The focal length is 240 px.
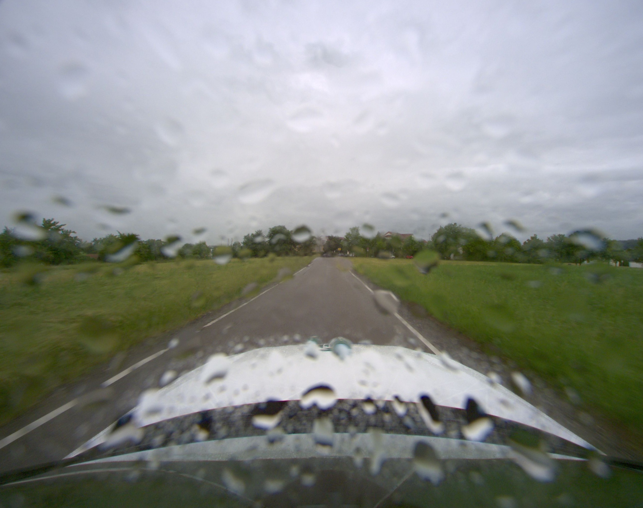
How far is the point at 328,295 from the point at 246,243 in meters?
69.7

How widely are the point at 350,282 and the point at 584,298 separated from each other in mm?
8740

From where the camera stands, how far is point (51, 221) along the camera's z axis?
44393 mm

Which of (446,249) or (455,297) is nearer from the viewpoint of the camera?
(455,297)

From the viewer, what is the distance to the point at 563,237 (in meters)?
62.1

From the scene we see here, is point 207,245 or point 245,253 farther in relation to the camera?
point 207,245

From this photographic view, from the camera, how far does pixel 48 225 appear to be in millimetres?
43402

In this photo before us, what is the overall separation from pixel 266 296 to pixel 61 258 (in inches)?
2268

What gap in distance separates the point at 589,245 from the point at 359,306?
266ft

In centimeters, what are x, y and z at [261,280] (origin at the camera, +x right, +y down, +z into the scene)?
(-346, 150, 1290)

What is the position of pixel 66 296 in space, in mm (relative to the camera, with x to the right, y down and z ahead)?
(-8465, 1422, 7834)

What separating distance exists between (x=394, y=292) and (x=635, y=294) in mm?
6324

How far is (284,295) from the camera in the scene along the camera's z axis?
351 inches

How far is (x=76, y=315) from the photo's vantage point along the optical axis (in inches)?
187

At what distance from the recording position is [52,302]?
7.75 m

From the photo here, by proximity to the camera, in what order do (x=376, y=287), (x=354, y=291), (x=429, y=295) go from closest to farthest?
(x=429, y=295) < (x=354, y=291) < (x=376, y=287)

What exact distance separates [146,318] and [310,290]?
5.83 meters

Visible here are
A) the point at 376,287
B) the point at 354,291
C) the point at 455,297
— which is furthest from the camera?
the point at 376,287

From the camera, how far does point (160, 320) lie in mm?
5343

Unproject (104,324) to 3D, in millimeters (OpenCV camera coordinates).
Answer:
(-3518, 1133, 3824)

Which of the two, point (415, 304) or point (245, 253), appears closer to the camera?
point (415, 304)

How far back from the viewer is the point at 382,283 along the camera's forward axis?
11.5 metres

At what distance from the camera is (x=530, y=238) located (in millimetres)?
65025
